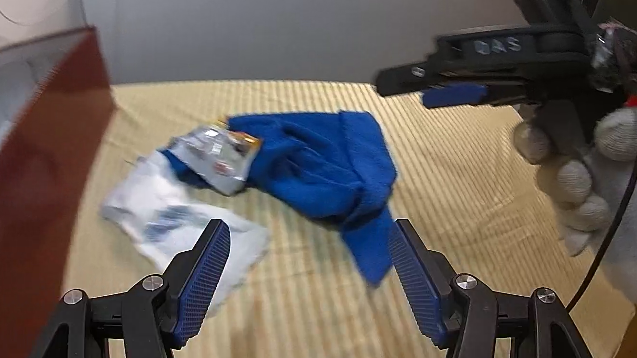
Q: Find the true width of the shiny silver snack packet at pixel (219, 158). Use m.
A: About 0.047 metres
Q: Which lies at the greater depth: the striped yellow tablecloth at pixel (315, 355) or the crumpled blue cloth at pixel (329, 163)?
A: The crumpled blue cloth
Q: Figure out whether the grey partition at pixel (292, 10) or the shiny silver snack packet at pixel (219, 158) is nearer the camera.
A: The shiny silver snack packet
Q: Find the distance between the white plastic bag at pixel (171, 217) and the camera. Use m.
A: About 0.192 metres
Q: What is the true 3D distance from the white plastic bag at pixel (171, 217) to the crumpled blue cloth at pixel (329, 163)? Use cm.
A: About 13.2 centimetres
